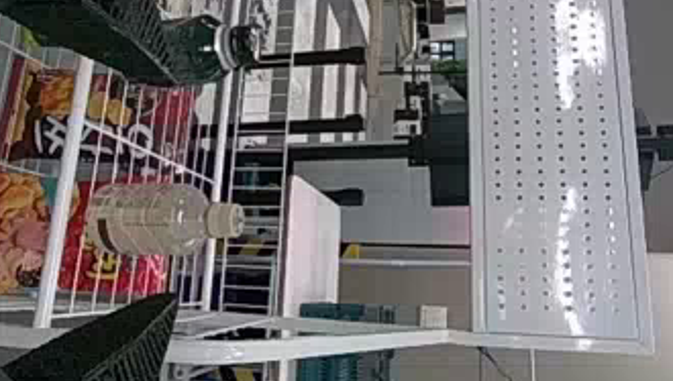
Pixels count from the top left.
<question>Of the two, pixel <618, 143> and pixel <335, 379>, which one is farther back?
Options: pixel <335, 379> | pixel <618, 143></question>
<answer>pixel <335, 379></answer>
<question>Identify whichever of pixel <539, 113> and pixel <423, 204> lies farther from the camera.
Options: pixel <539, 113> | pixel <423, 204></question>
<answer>pixel <423, 204></answer>
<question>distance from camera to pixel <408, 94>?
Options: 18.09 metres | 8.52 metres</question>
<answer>8.52 metres</answer>
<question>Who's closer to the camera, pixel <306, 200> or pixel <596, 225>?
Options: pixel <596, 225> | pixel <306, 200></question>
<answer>pixel <596, 225></answer>
